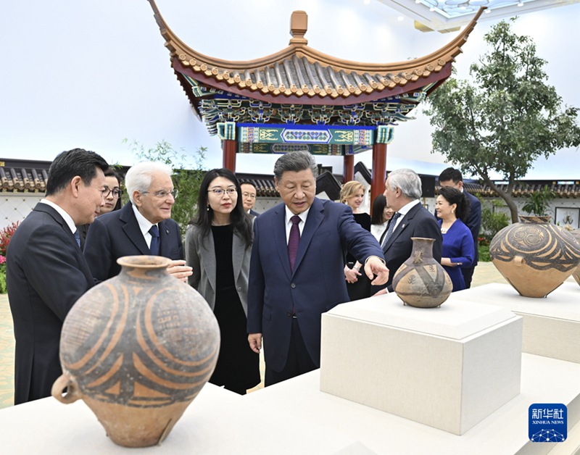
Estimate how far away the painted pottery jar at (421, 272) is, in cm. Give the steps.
Edge pixels: (421, 237), (421, 308)
Real span ≈ 25.6 cm
Span in the image = 308 − 237 = 71 px
Focal length ≈ 520 px
Distance = focal length × real span ÷ span in the image = 520 × 25.6 ÷ 71 = 187.5 cm
